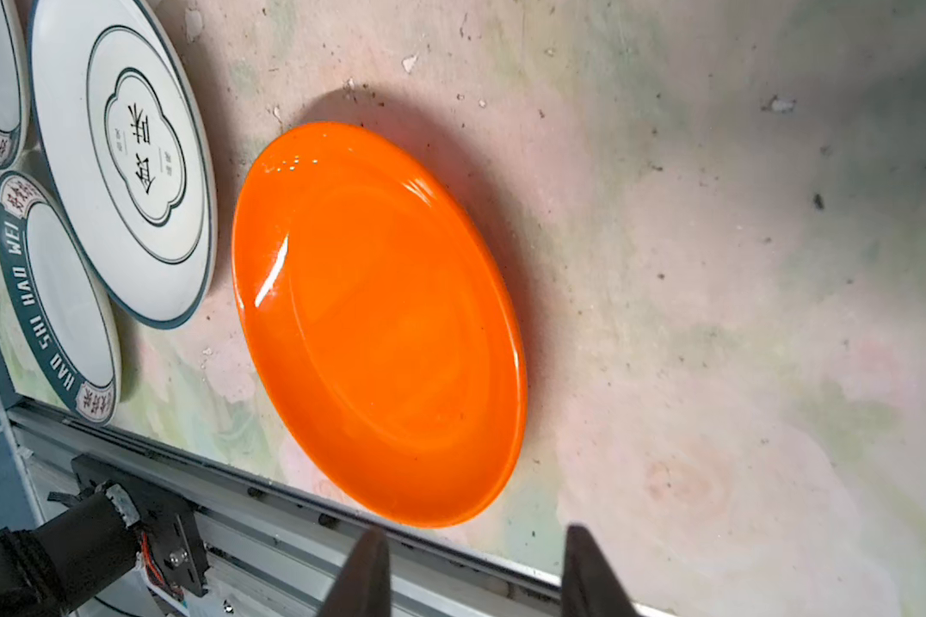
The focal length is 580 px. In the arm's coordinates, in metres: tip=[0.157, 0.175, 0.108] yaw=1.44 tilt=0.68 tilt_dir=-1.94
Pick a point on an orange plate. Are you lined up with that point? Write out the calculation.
Orange plate: at (377, 321)
Going straight down, the gripper lands at: (666, 327)
Error right in the picture ≈ -0.112 m
Error up in the picture ≈ -0.030 m
Picture right, in the arm's axes = (cos(yaw), sin(yaw)) = (cos(1.44), sin(1.44)) = (0.130, 0.991)
Picture up, in the arm's axes = (-sin(yaw), cos(yaw)) = (-0.991, 0.130)
Move = error right · picture right + error up · picture up = -0.112 · (0.130, 0.991) + (-0.030) · (-0.991, 0.130) = (0.015, -0.115) m
New position = tip + move = (0.157, 0.175) + (0.015, -0.115) = (0.172, 0.060) m
Length of the move = √(0.015² + (-0.115)²) = 0.116 m
Lined up (within 0.02 m)? 0.116 ≥ 0.02, so no
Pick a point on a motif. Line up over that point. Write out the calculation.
Motif: at (126, 143)
Going straight down, the gripper lands at: (666, 327)
Error right in the picture ≈ -0.294 m
Error up in the picture ≈ 0.019 m
Picture right, in the arm's axes = (cos(yaw), sin(yaw)) = (cos(1.44), sin(1.44)) = (0.130, 0.991)
Picture up, in the arm's axes = (-sin(yaw), cos(yaw)) = (-0.991, 0.130)
Move = error right · picture right + error up · picture up = -0.294 · (0.130, 0.991) + 0.019 · (-0.991, 0.130) = (-0.057, -0.289) m
New position = tip + move = (0.157, 0.175) + (-0.057, -0.289) = (0.100, -0.114) m
Length of the move = √((-0.057)² + (-0.289)²) = 0.295 m
Lined up before the move (within 0.02 m)? 0.295 ≥ 0.02, so no
